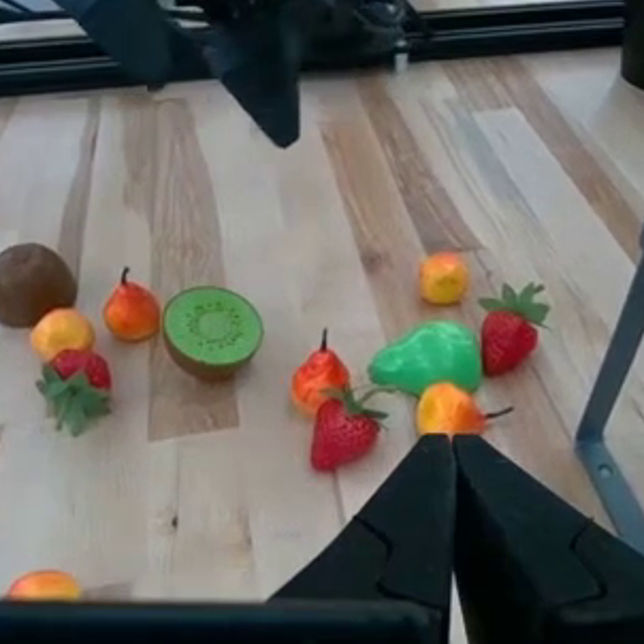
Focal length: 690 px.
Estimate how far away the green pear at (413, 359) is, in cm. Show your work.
True size ≈ 5.9 cm
Endpoints: (371, 363), (479, 354)
Size in pixels = √((479 - 371)² + (363 - 354)²) = 108 px
Distance = focal length × true size / size in pixels = 690 × 5.9 / 108 = 37.7 cm
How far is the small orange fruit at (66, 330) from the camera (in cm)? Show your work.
True size ≈ 3.1 cm
Endpoints: (30, 342), (89, 324)
Size in pixels = √((89 - 30)² + (342 - 324)²) = 62 px
Distance = focal length × true size / size in pixels = 690 × 3.1 / 62 = 34.5 cm
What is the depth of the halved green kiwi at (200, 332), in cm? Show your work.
True size ≈ 5.0 cm
Endpoints: (163, 332), (261, 332)
Size in pixels = 261 - 163 = 98 px
Distance = focal length × true size / size in pixels = 690 × 5.0 / 98 = 35.2 cm
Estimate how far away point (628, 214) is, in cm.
49.7
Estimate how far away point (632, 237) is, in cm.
47.7
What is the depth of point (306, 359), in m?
0.391
